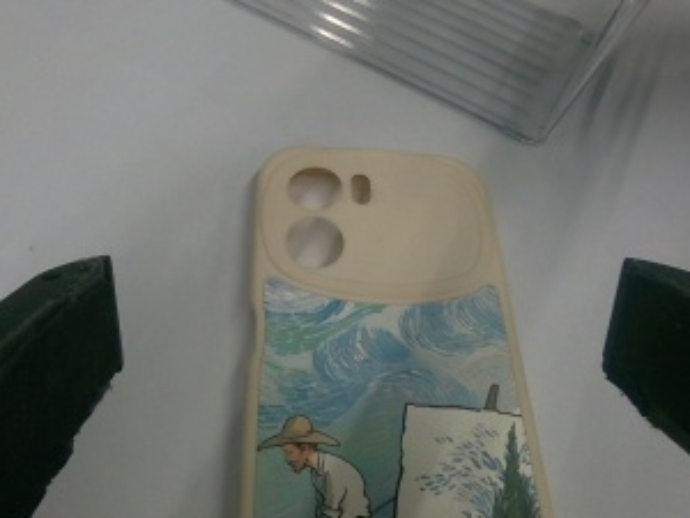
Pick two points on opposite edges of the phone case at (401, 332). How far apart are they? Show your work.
Real size ≈ 7.8 cm
Edge pixels: (256, 332), (516, 332)
Size in pixels = 516 - 256 = 260 px
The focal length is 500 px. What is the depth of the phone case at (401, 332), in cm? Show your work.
Distance = focal length × real size / size in pixels = 500 × 7.8 / 260 = 15.0 cm
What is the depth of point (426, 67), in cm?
22.0
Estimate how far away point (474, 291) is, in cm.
15.5
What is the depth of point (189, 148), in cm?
18.8
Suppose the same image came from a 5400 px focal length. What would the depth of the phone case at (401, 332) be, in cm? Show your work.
Distance = focal length × real size / size in pixels = 5400 × 7.8 / 260 = 162.0 cm
